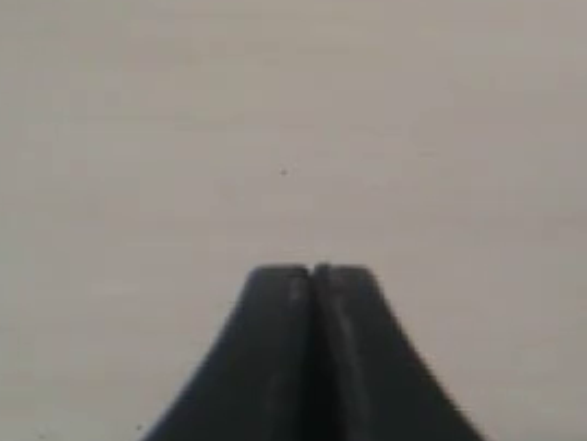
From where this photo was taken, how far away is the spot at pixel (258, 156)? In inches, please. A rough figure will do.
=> 20 inches.
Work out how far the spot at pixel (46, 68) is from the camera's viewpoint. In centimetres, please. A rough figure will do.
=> 55 centimetres.
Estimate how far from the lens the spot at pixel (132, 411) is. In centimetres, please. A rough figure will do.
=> 38 centimetres.
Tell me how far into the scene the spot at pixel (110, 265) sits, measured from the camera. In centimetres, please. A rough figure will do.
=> 43 centimetres.
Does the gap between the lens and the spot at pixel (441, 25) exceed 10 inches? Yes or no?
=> Yes.
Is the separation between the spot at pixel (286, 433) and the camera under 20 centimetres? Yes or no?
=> Yes.
